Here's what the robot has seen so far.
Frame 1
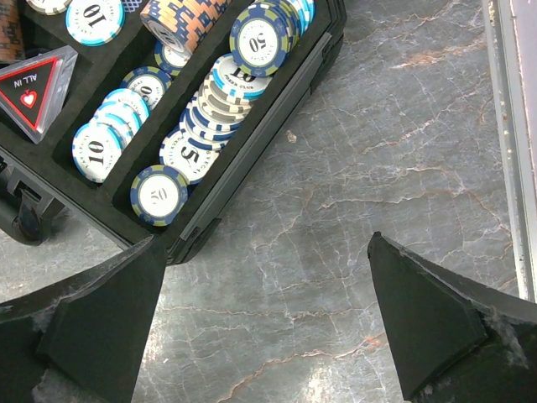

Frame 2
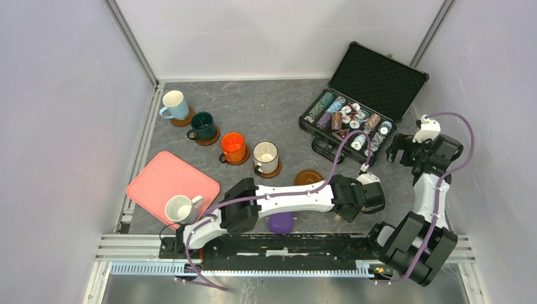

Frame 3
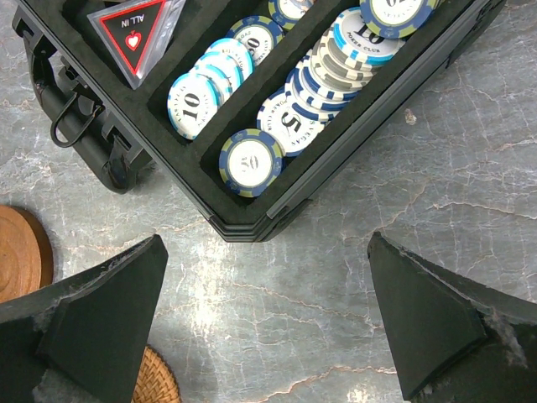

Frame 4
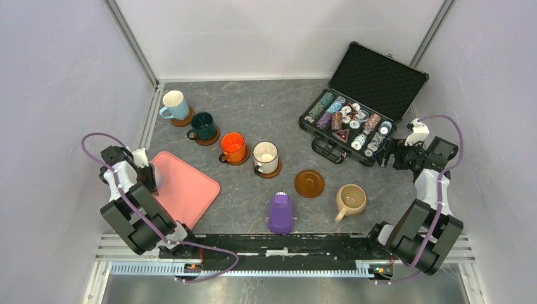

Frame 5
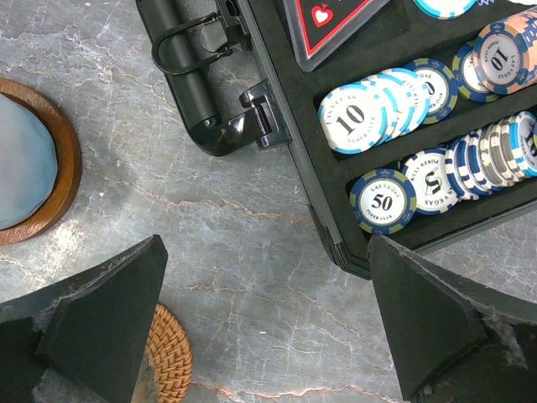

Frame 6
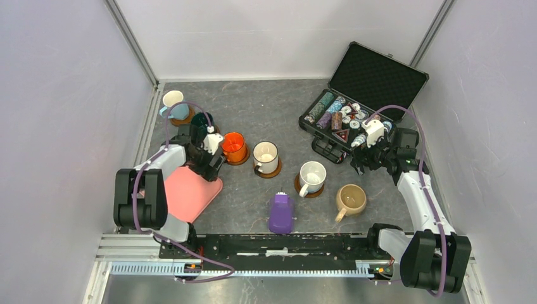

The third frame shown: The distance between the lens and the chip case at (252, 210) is one hundred ninety-eight millimetres.
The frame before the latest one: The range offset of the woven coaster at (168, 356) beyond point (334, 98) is thirty-three millimetres.
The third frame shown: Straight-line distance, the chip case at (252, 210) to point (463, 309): one hundred thirty-two millimetres.
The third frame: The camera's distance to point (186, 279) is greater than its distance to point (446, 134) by forty millimetres.
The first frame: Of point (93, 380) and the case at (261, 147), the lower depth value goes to point (93, 380).
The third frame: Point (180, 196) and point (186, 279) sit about sixty millimetres from each other.
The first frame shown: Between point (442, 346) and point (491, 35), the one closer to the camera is point (442, 346).
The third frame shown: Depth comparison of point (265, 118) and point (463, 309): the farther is point (265, 118).
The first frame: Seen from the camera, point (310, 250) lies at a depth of two hundred sixty-two millimetres.
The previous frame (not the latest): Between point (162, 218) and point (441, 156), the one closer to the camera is point (441, 156).
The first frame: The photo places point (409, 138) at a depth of two hundred sixty-four millimetres.
